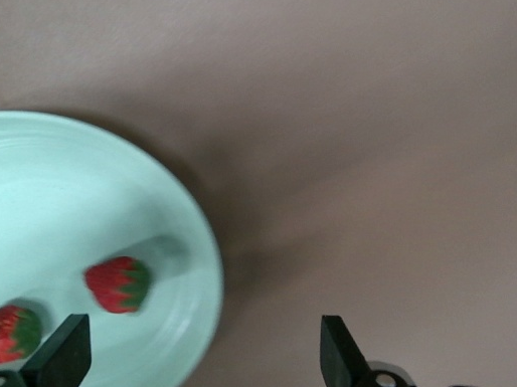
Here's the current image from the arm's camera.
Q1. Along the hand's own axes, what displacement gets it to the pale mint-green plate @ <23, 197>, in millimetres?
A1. left 103; up 46; forward 50

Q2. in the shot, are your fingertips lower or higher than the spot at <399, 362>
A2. higher

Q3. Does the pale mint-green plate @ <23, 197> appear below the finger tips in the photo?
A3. no

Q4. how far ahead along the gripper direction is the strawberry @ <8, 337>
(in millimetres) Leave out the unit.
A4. 39

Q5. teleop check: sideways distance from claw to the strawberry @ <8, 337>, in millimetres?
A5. left 108

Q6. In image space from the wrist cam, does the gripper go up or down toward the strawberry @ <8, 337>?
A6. down

